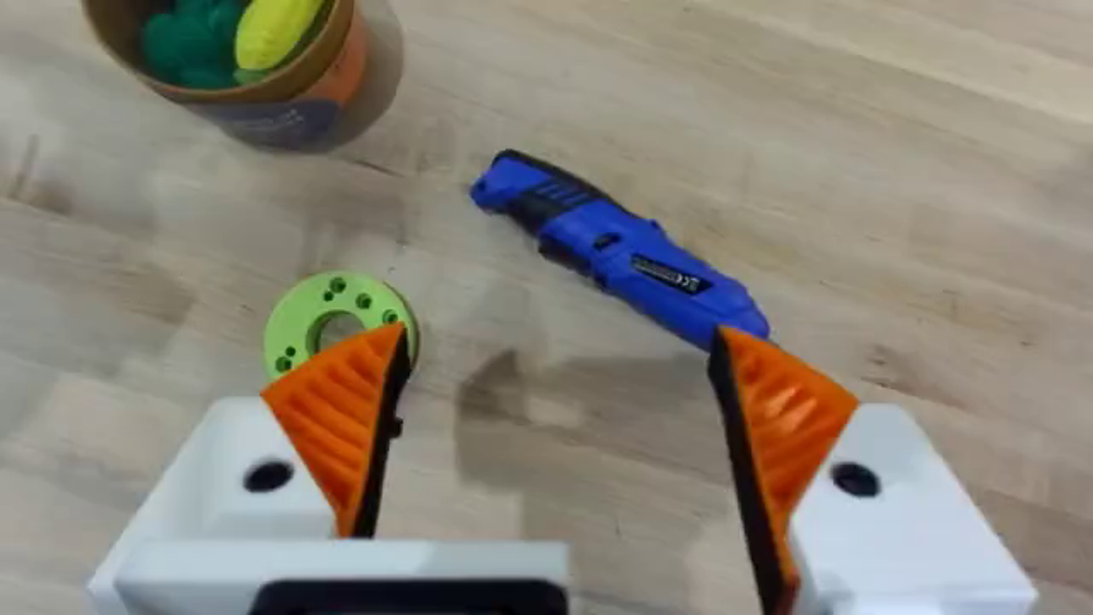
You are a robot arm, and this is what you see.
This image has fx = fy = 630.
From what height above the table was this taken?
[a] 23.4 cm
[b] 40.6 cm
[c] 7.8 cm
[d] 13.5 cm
b
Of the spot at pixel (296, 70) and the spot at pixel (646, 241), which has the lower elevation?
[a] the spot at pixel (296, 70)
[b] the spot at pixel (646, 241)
b
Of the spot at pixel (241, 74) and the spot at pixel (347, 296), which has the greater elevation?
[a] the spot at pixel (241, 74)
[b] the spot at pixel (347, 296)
a
